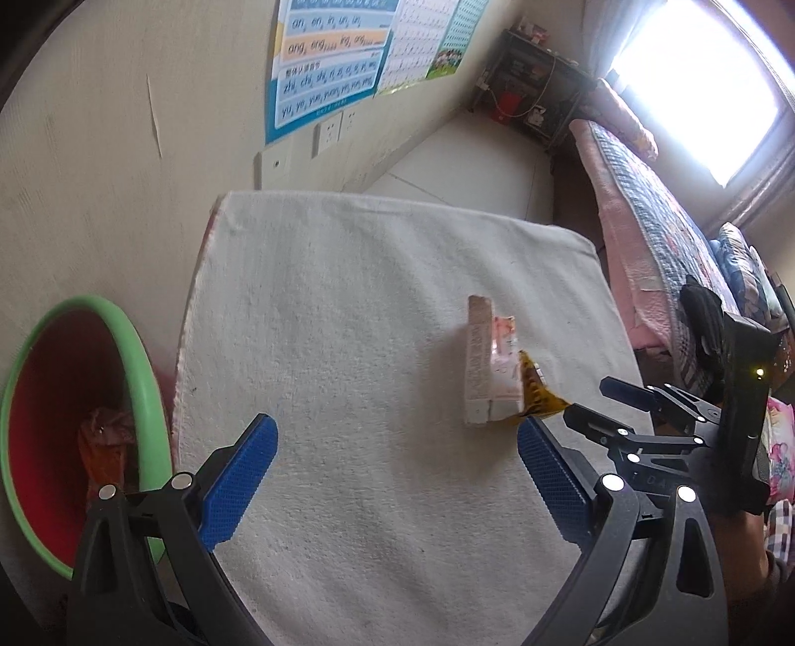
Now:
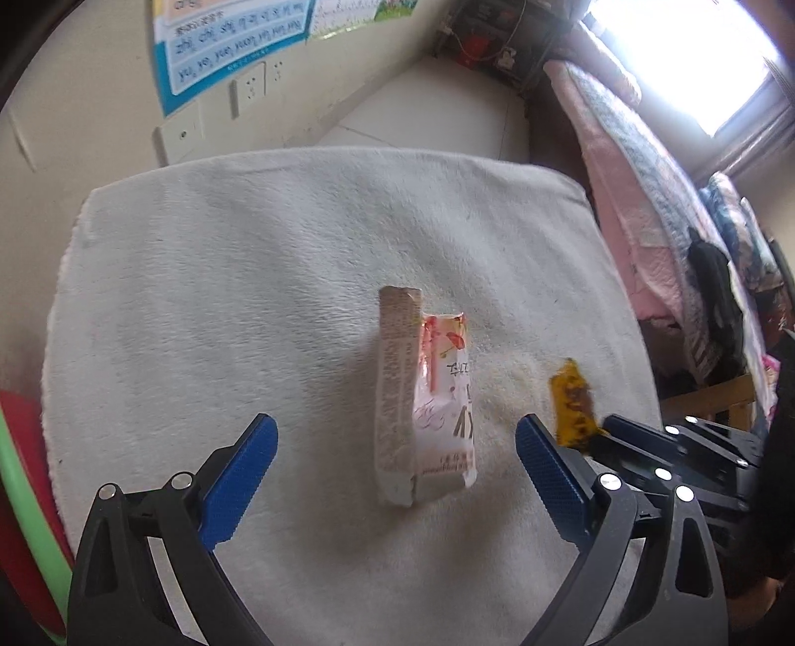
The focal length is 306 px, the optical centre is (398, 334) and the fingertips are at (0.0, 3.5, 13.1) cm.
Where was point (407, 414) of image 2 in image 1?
[487, 363]
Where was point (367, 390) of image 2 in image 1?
[457, 356]
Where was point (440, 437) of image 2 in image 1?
[505, 377]
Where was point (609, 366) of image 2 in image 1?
[607, 371]
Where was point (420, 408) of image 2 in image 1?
[494, 360]
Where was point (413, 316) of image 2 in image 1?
[488, 313]
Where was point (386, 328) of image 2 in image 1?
[472, 318]
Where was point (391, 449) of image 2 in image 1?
[476, 385]
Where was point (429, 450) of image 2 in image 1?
[500, 384]
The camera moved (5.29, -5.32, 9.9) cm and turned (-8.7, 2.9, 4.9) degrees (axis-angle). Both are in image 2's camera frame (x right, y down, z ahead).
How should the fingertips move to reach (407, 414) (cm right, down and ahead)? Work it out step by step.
Match in image 1: (487, 363)
Lens distortion: small
Without the rotation = (487, 363) rotated by (8.7, -2.9, -4.9) degrees = (470, 309)
Disparity in y = 309 - 414 = -105 px
Pixels from centre = 309 - 334 = -25 px
Depth = (focal length * move down - pixels from centre * move ahead) / disparity = (306 * (-5.32) - (-25) * 9.9) / (-105) = (-1627.92 - (-247.5)) / (-105) = -1380.42 / (-105) = 13.1 cm
Right of the camera = (x - centre x) * depth / focal length = (407 - 398) * 13.1 / 306 = 0.4 cm
Down from the camera = (y - centre y) * depth / focal length = (414 - 334) * 13.1 / 306 = 3.4 cm
From the fingertips = (right, down, depth) - fingertips = (0.4, 3.4, 13.1) - (0.0, 3.5, 13.1) = (0.4, -0.1, 0.0) cm
Between the fingers? yes
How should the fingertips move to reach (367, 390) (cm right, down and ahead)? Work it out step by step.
Match in image 1: (457, 356)
Lens distortion: small
Without the rotation = (457, 356) rotated by (8.7, -2.9, -4.9) degrees = (441, 305)
Disparity in y = 305 - 390 = -85 px
Pixels from centre = 305 - 334 = -29 px
Depth = (focal length * move down - pixels from centre * move ahead) / disparity = (306 * (-5.32) - (-29) * 9.9) / (-85) = (-1627.92 - (-287.1)) / (-85) = -1340.82 / (-85) = 15.8 cm
Right of the camera = (x - centre x) * depth / focal length = (367 - 398) * 15.8 / 306 = -1.6 cm
Down from the camera = (y - centre y) * depth / focal length = (390 - 334) * 15.8 / 306 = 2.9 cm
From the fingertips = (right, down, depth) - fingertips = (-1.6, 2.9, 15.8) - (0.0, 3.5, 13.1) = (-1.6, -0.6, 2.7) cm
Between the fingers? no
